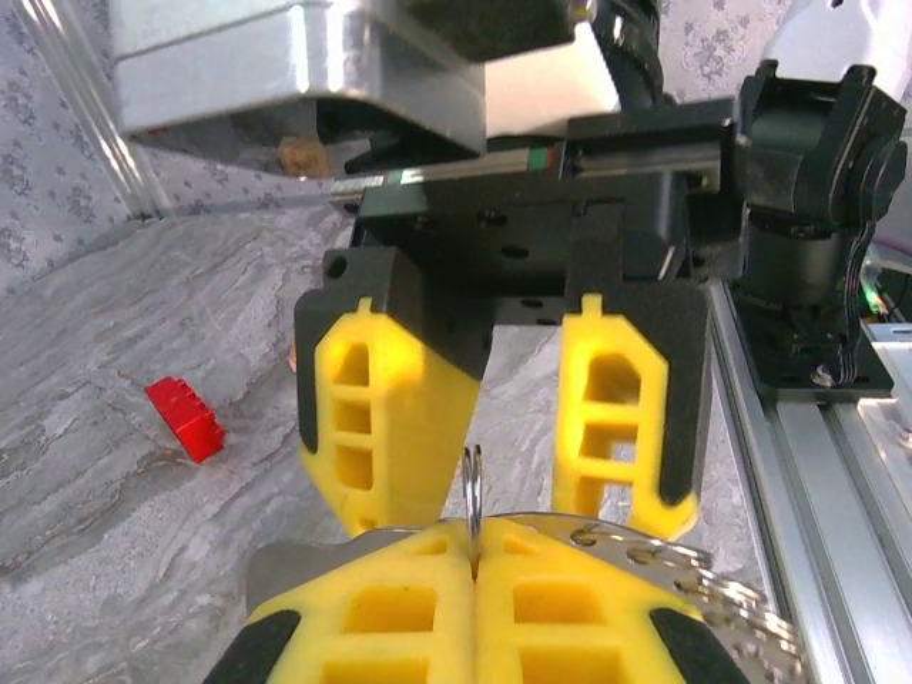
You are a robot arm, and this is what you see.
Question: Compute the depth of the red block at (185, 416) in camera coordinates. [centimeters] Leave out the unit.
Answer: 35.0

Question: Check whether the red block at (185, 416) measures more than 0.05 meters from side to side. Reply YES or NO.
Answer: NO.

